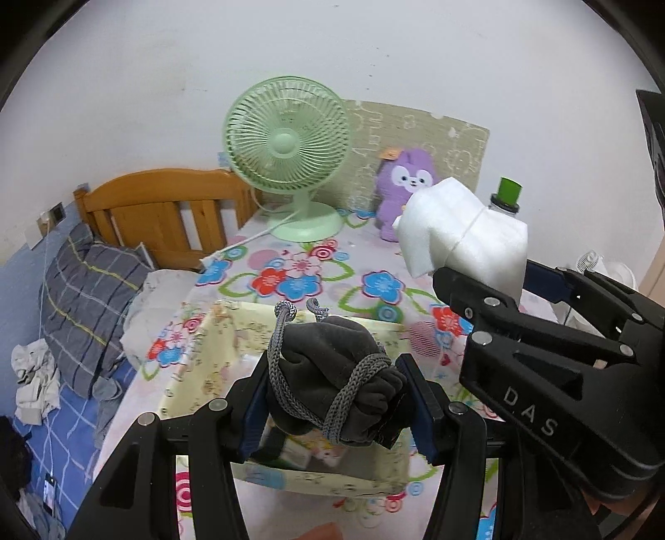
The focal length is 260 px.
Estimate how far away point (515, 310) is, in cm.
8.1
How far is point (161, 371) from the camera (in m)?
0.27
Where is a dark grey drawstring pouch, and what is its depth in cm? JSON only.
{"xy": [336, 381], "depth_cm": 9.3}
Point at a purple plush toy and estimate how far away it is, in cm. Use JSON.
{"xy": [412, 173], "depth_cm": 49.1}
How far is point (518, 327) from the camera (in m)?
0.07
